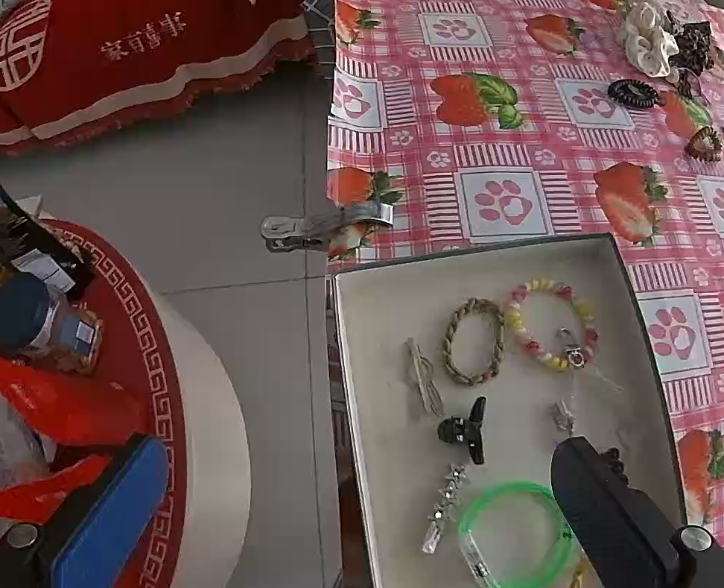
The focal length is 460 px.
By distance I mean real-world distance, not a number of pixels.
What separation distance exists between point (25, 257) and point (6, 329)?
0.330 feet

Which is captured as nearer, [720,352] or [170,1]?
[720,352]

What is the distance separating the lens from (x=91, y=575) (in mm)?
67

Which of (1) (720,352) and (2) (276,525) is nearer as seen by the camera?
(1) (720,352)

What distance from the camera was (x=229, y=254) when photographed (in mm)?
973

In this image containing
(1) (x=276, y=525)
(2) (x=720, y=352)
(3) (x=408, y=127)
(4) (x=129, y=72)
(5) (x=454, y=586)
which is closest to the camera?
(5) (x=454, y=586)

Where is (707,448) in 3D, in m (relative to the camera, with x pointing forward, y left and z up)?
(0.266, -0.268, -0.117)

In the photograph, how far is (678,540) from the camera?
0.06 meters

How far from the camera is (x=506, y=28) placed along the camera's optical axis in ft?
1.49

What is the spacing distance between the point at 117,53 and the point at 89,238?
1.883 ft

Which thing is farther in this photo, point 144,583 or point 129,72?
point 129,72

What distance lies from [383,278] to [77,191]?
1135mm

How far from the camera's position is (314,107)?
1.10 metres

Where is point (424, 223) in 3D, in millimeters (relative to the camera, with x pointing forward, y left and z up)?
(356, -49, 55)

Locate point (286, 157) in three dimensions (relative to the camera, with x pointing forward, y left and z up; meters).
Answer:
(1.049, 0.178, 0.324)

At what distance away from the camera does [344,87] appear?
40.5 centimetres

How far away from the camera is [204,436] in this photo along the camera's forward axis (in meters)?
0.54

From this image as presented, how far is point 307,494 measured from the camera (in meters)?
0.79

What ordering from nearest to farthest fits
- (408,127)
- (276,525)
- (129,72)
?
(408,127)
(276,525)
(129,72)

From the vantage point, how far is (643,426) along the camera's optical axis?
0.27 meters

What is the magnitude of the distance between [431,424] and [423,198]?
179mm

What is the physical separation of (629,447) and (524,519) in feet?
0.30

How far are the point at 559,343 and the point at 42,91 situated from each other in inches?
49.93
